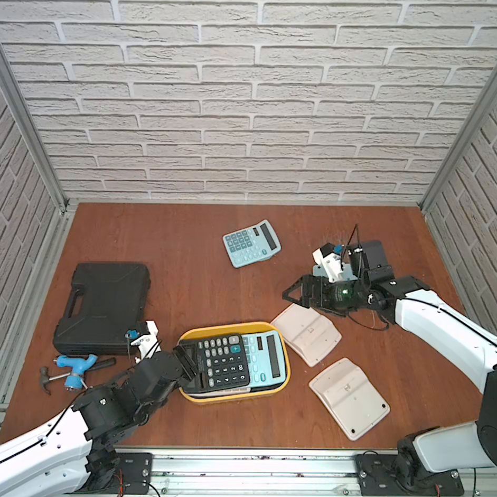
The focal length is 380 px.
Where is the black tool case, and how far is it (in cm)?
(106, 300), 94.5 cm
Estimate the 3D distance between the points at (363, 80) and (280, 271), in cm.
53.4
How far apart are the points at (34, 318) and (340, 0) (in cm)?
104.1
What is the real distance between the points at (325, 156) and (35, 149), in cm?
83.5
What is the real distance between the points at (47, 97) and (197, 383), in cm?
80.4
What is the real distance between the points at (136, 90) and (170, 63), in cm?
11.7
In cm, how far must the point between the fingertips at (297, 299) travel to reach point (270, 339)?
11.1
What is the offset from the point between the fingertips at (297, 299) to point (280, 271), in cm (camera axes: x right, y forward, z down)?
-0.6, 21.2, -4.6
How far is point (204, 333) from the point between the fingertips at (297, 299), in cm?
23.3
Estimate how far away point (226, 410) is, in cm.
83.2
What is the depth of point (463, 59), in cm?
91.4
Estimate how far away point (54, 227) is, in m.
1.219
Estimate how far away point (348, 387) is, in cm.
83.7
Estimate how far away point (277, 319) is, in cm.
96.4
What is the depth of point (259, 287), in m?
1.036
